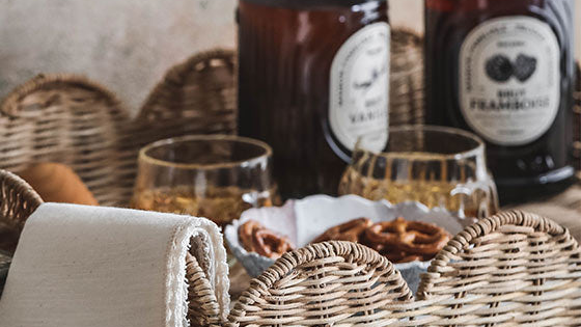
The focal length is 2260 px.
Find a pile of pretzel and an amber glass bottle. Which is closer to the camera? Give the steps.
Pile of pretzel: at (357, 230), depth: about 159.8 cm
Amber glass bottle: at (503, 49), depth: about 180.6 cm
Comparison: 159.8 < 180.6
Answer: pile of pretzel
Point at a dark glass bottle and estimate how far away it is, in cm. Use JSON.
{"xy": [312, 55], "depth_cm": 177.2}
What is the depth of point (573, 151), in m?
1.905
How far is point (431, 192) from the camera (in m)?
1.677
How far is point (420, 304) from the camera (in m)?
1.463
